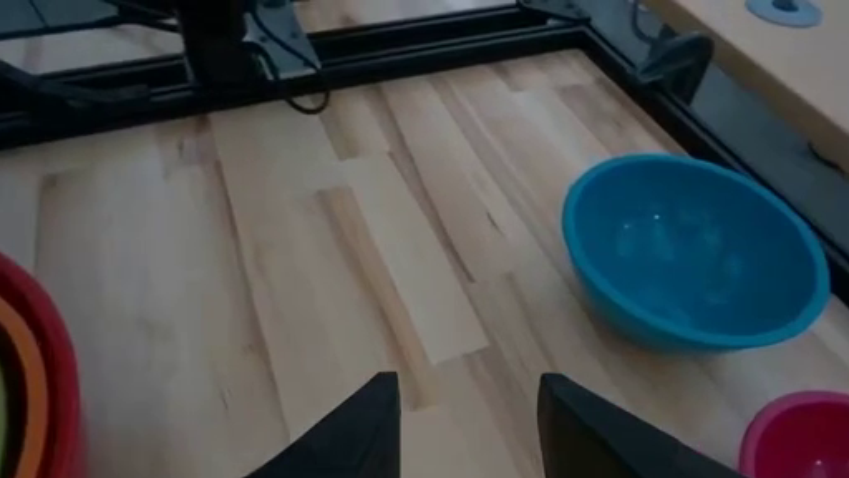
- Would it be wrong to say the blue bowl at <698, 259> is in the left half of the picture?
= yes
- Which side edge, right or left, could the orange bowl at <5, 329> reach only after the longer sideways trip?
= right
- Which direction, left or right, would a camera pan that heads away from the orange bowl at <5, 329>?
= right
